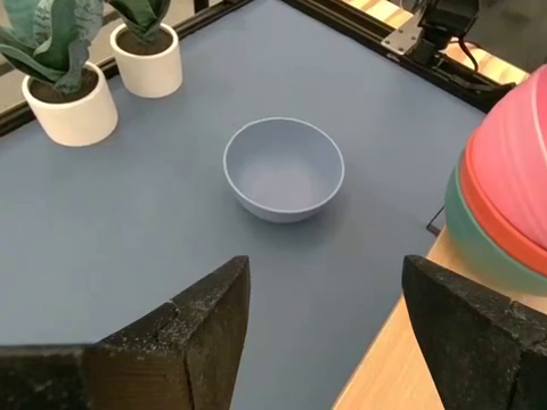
- Please determine how far apart the green bowl seen at 471,247 and the red bowl seen at 501,222 are. Answer in millimetres. No need to be exact.
- 50 millimeters
- Please determine how far apart the point at 331,344 and the point at 488,349 are. Answer in millimetres. No need to be exact.
- 377 millimeters
- Please determine how far apart the point at 388,84 and the point at 407,73 are. Answer in millimetres. No need to be exact.
- 63 millimeters
- Please determine how far apart the point at 104,175 and the point at 228,132 are. Answer in millimetres. No need to be exact.
- 187 millimeters
- Depth check: which is nearer the camera, the red bowl seen at 501,222 or the green bowl seen at 471,247?
- the red bowl
- What's the distance from my viewpoint to the point at 331,344 in millimetres? No need to be exact.
- 416 millimeters
